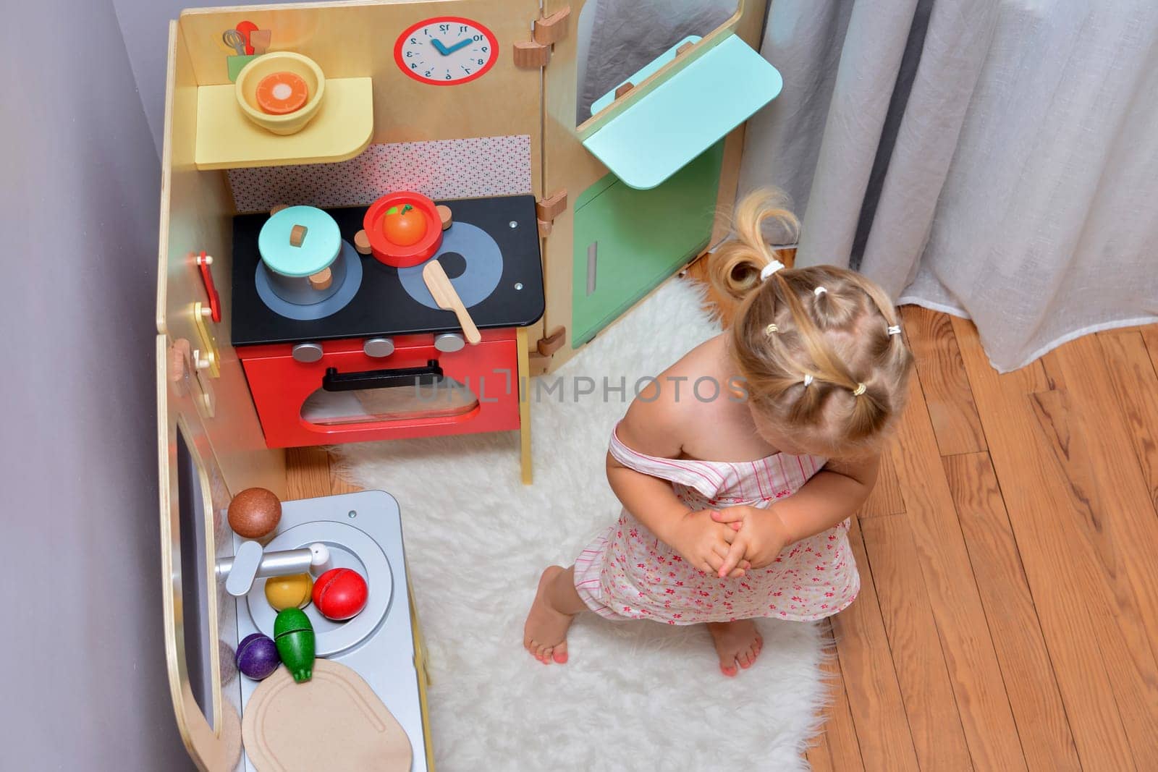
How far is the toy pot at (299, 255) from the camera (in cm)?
132.7
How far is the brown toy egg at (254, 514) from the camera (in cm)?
109.3
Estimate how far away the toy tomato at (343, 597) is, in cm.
106.7
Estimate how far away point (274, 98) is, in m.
1.25
